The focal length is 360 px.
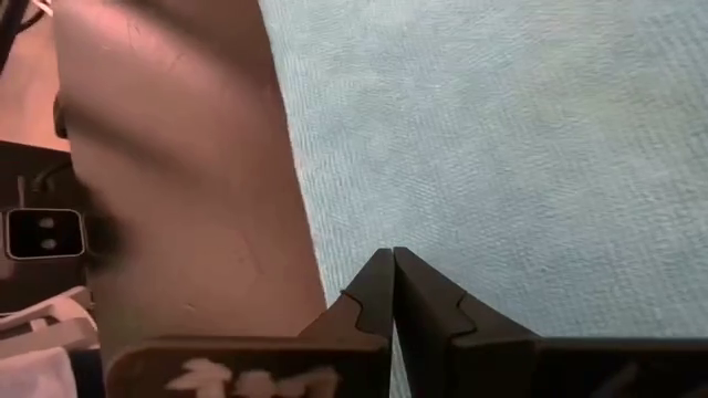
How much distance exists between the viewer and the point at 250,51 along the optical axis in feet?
0.607

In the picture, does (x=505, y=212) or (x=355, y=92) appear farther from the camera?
(x=355, y=92)

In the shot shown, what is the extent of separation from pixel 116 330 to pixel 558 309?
264mm

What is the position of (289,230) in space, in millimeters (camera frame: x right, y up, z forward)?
(-29, -13, 155)

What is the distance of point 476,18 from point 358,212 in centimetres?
7.9

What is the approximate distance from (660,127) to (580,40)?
33 mm

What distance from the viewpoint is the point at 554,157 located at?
102 millimetres

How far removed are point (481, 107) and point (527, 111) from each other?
1.4cm

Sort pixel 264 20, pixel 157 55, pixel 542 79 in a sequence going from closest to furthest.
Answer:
pixel 542 79 → pixel 264 20 → pixel 157 55

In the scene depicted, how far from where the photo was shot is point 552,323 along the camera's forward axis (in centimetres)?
9.7

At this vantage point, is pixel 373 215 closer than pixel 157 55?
Yes

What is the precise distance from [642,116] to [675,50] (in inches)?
0.70

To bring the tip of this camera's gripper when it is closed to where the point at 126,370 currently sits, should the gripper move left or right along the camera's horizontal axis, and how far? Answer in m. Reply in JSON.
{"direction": "left", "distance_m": 0.033}

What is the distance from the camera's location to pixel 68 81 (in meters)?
0.343

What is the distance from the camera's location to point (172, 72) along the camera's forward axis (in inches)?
9.01

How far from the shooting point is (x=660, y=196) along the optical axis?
88mm

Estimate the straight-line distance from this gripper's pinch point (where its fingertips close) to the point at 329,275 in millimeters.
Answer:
39

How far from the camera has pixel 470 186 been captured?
0.114m

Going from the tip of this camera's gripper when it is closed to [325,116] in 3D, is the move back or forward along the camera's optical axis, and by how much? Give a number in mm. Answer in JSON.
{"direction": "forward", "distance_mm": 42}

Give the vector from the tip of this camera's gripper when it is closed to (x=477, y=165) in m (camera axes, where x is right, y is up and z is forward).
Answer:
(0.028, 0.030, 0.005)

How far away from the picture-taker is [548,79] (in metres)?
0.106

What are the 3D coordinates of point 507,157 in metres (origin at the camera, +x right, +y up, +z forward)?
(0.046, 0.013, 0.109)

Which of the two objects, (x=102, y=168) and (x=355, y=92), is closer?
(x=355, y=92)

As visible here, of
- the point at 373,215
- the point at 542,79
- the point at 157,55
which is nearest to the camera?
the point at 542,79

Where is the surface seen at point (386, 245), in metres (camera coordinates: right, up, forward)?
(0.011, -0.016, 0.128)

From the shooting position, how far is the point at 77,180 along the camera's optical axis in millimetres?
304

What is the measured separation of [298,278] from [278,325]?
23mm
